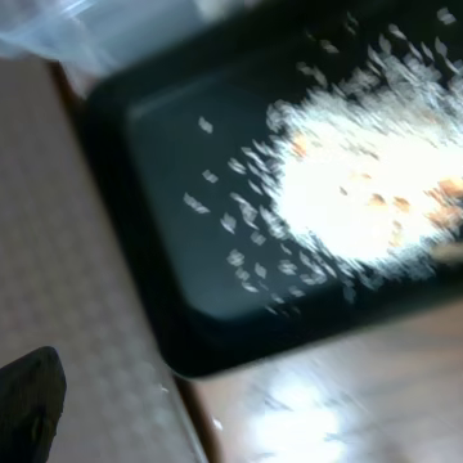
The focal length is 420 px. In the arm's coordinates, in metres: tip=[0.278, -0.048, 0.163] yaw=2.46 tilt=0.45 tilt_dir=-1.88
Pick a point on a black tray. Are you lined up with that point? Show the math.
Black tray: pixel (217, 79)
Spot straight below the gripper: (310, 281)
Offset right in the image ≈ -0.060 m
Offset up in the image ≈ 0.131 m
Image right, in the arm's axes = (cos(yaw), sin(yaw)) = (cos(2.46), sin(2.46)) = (-0.777, 0.630)
Image up, in the arm's axes = (-sin(yaw), cos(yaw)) = (-0.630, -0.777)
Move = offset right × image right + offset up × image up = -0.060 × (-0.777, 0.630) + 0.131 × (-0.630, -0.777) = (-0.036, -0.140) m
New position = tip + move = (0.278, -0.048) + (-0.036, -0.140) = (0.242, -0.188) m
Length of the move = √((-0.036)² + (-0.140)²) = 0.145 m
Lined up (within 0.02 m)? 0.145 ≥ 0.02, so no
